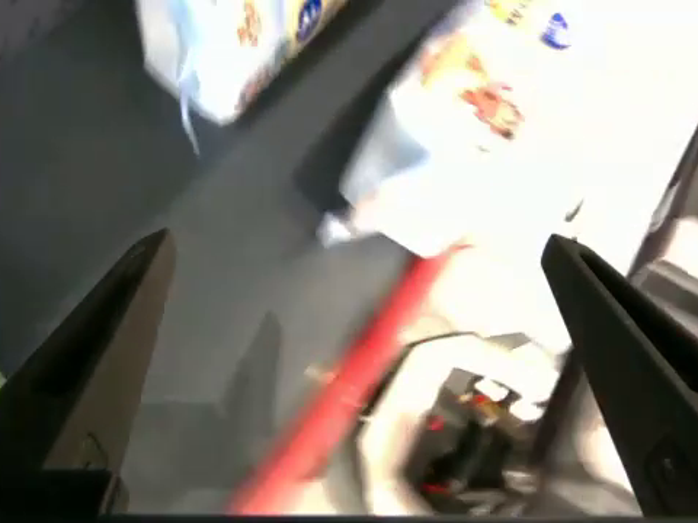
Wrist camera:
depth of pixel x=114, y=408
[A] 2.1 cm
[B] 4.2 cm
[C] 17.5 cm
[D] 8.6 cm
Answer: D
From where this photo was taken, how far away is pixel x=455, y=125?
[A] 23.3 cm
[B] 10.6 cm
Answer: A
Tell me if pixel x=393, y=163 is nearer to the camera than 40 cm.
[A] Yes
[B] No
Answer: A
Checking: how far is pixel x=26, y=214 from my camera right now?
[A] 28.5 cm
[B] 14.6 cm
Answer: A
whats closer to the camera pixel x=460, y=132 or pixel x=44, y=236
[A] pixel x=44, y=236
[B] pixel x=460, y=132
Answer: B
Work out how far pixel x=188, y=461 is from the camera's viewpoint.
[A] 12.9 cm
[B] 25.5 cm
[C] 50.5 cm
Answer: B
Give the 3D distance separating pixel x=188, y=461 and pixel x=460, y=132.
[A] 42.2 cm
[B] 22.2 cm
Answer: B
